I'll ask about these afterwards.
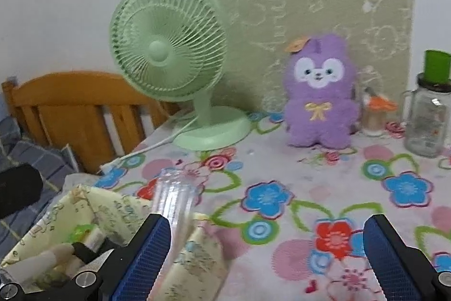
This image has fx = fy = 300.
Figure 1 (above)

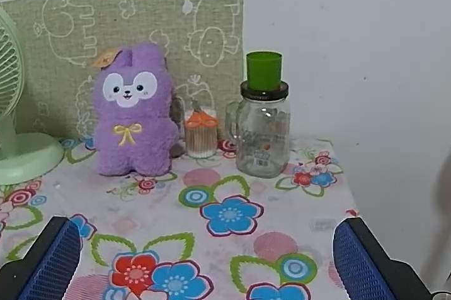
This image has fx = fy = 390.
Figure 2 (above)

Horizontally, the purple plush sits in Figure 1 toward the right.
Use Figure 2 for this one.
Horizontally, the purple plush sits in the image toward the left.
